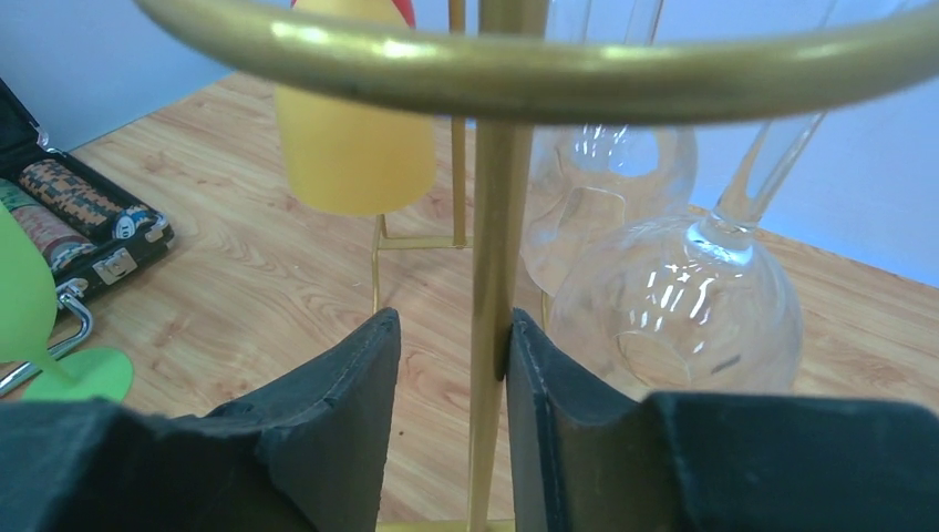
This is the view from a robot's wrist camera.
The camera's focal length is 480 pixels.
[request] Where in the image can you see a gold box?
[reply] No gold box in this image.
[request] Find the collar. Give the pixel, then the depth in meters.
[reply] Collar not visible.
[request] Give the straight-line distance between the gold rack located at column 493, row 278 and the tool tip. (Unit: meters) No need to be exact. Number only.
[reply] 0.04
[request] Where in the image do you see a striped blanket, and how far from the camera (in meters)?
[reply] Striped blanket not visible.
